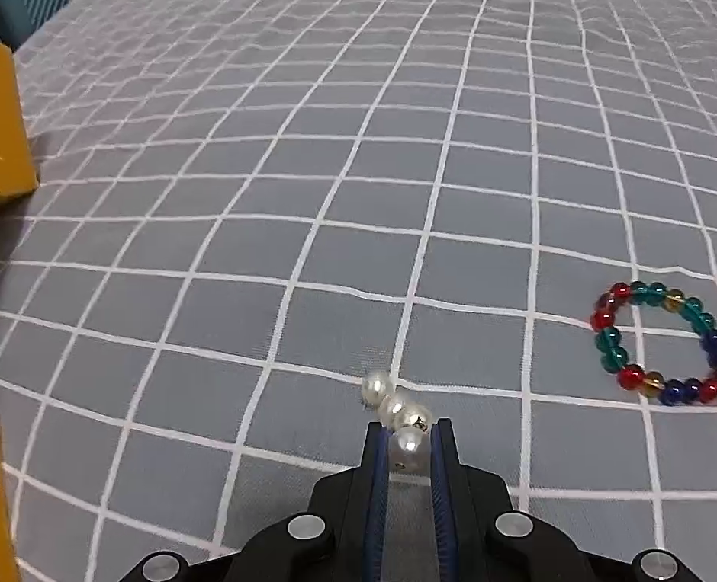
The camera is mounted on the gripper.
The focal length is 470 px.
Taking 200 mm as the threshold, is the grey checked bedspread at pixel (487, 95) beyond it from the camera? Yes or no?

yes

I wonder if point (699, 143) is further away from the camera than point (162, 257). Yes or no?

yes

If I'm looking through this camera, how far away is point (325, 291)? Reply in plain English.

It's about 197 mm away.

